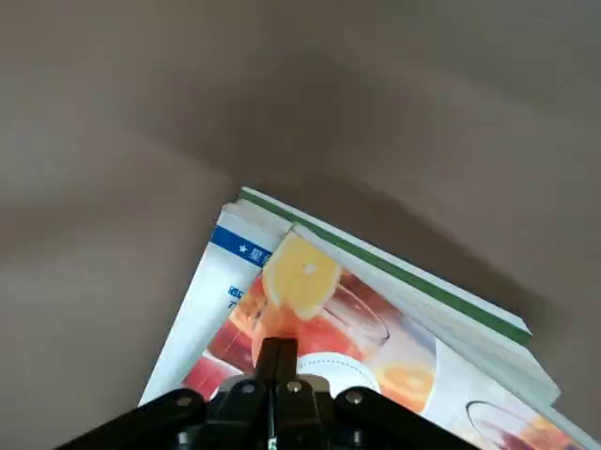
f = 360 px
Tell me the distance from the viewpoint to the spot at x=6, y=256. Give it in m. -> 0.249 m, roughly.
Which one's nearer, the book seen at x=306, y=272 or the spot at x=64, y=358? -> The book seen at x=306, y=272 is in front.
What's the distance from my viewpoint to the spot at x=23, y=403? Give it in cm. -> Its depth is about 27.3 cm.
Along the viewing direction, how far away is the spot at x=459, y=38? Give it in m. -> Somewhere near 0.177 m.
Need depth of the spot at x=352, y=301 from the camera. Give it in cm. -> Around 15.1 cm.
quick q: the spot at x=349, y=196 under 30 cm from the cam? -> Yes.
